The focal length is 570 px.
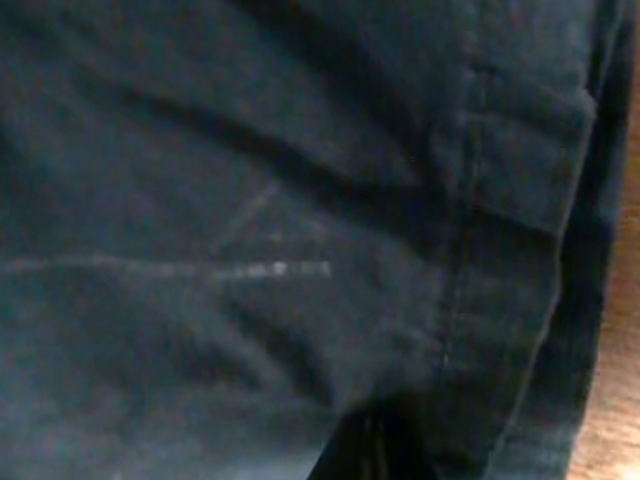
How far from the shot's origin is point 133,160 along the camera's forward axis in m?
0.100

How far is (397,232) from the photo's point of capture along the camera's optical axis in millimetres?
86

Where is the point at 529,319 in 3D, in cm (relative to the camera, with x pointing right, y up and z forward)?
(3.2, -1.2, 8.2)

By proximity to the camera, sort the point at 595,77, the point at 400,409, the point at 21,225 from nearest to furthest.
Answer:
1. the point at 595,77
2. the point at 400,409
3. the point at 21,225

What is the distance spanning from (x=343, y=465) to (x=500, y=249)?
0.037 metres

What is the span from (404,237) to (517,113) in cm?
2.5

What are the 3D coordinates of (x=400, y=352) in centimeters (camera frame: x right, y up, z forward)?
(1.3, -1.8, 9.0)

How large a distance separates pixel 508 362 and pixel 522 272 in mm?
15

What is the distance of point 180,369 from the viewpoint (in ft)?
0.358

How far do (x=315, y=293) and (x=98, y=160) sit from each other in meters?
0.045

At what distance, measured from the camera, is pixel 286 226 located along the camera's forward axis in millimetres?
93

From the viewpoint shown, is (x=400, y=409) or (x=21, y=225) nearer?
(x=400, y=409)

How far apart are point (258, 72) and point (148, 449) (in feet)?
0.262

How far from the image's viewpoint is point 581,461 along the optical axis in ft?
0.283

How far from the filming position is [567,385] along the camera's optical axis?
83 mm

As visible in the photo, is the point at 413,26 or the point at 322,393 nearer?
the point at 413,26

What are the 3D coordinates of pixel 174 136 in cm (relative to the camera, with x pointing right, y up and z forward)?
(-2.4, 1.7, 9.6)

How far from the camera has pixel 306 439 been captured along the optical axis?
0.104m

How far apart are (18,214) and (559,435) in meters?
0.105

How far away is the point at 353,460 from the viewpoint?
7.4cm

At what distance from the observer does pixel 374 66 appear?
0.265 feet

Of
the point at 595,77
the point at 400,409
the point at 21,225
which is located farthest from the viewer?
the point at 21,225
